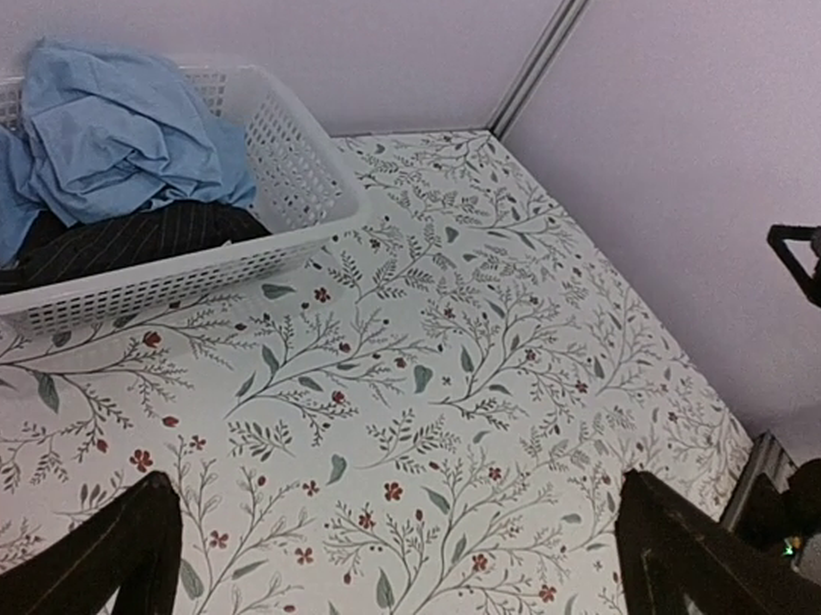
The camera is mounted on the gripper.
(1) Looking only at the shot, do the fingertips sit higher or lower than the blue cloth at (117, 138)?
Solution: lower
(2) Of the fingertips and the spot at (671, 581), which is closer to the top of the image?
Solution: the fingertips
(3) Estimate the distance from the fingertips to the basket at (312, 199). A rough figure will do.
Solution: roughly 0.42m
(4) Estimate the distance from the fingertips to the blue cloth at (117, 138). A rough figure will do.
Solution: roughly 0.38m
